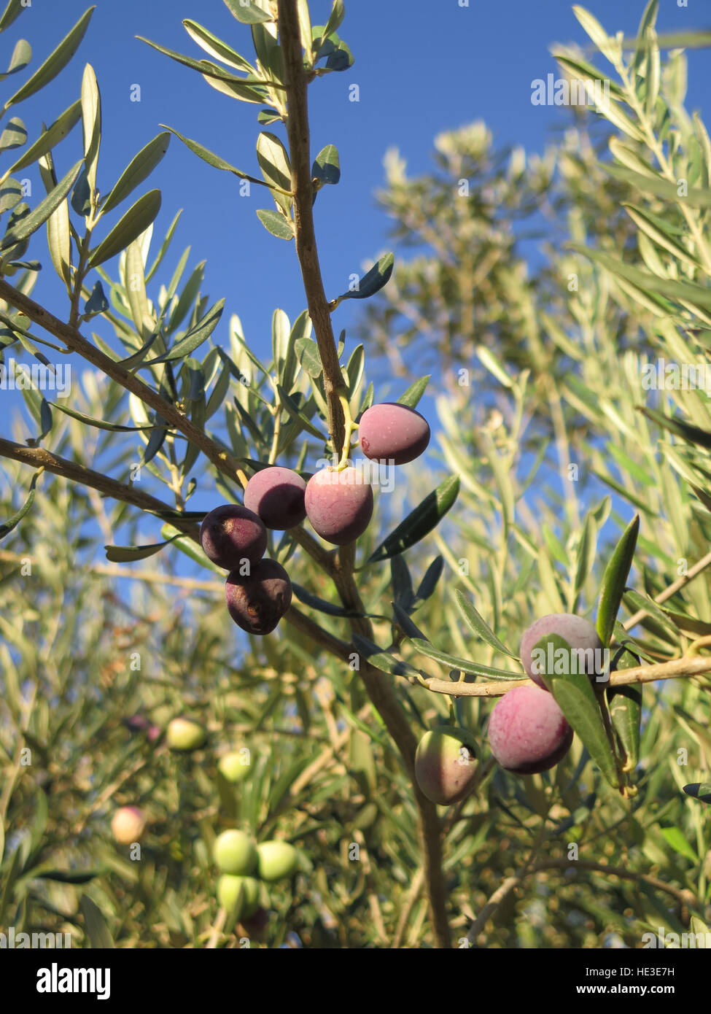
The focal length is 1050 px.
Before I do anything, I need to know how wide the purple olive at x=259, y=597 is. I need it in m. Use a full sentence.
Side to side, the width of the purple olive at x=259, y=597 is about 0.018 m.
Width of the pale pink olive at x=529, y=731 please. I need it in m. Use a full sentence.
Measured across, the pale pink olive at x=529, y=731 comes to 0.021 m.
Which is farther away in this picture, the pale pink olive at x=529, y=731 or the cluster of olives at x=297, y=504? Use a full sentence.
Out of the pale pink olive at x=529, y=731 and the cluster of olives at x=297, y=504, the one further from the camera is the cluster of olives.
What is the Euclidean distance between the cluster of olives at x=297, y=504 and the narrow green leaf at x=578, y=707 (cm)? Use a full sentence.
The actual distance between the cluster of olives at x=297, y=504 and the narrow green leaf at x=578, y=707 is close to 10.6 cm.
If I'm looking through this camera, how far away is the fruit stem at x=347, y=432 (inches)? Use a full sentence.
The z-distance from the camera to the fruit stem at x=347, y=432 is 10.9 in.
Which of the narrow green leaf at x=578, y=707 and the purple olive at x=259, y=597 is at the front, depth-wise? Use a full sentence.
Checking the narrow green leaf at x=578, y=707 against the purple olive at x=259, y=597, the one with less depth is the narrow green leaf.
